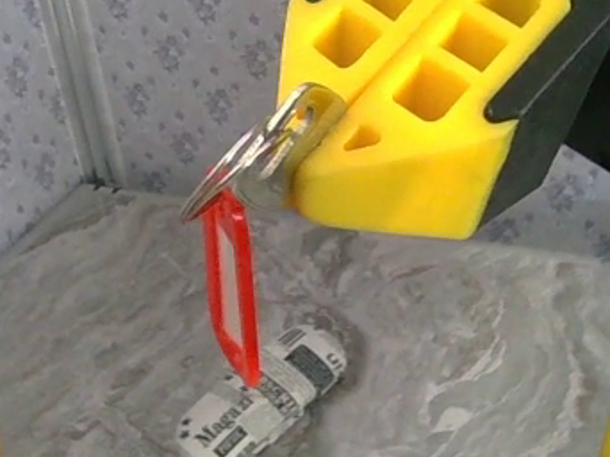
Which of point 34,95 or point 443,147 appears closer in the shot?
point 443,147

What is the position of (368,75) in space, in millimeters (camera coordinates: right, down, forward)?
(11, -27, 124)

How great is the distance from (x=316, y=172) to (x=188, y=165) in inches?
32.22

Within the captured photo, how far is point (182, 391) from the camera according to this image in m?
0.608

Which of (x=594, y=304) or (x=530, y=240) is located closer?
(x=594, y=304)

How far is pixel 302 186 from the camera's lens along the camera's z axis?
0.408 feet

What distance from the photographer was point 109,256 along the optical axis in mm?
774

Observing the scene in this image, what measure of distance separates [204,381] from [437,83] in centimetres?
53.0

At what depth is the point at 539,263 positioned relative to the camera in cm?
71.8

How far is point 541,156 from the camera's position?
0.476ft

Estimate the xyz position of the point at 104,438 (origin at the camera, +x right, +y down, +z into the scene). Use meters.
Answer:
(-0.163, 0.169, 0.574)

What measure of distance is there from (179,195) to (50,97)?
0.212 meters

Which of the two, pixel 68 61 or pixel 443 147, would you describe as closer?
pixel 443 147

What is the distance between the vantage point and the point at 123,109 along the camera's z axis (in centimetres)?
90.4

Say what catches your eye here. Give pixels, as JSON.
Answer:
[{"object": "metal ring", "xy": [238, 168]}, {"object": "keys", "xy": [236, 282]}]

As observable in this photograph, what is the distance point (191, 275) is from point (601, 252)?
451 mm

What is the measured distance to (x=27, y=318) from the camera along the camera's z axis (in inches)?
27.47

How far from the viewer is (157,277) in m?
0.738
